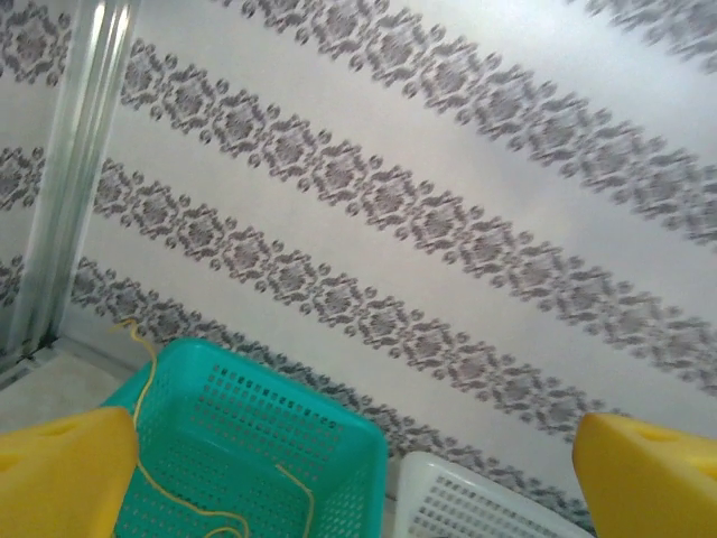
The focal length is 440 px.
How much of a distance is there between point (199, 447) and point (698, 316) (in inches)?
22.24

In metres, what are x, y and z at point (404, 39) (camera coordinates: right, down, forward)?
(0.052, -0.226, 0.426)

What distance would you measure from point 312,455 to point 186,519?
0.145 metres

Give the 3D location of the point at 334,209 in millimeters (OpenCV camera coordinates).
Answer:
(-18, -70, 487)

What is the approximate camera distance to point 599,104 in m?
0.421

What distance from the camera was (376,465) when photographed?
452 millimetres

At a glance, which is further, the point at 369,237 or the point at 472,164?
the point at 369,237

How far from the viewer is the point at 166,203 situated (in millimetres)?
511

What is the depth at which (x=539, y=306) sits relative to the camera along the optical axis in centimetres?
49.0

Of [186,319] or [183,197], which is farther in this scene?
[186,319]

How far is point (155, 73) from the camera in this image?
465 mm

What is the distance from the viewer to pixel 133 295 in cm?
55.6

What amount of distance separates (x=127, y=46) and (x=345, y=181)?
0.268 meters

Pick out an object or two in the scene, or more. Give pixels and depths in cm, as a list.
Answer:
- white basket (471, 476): 49.8 cm

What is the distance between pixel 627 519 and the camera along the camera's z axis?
0.078 metres

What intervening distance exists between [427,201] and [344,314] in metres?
0.163

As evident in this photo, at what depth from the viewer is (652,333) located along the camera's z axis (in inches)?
18.95
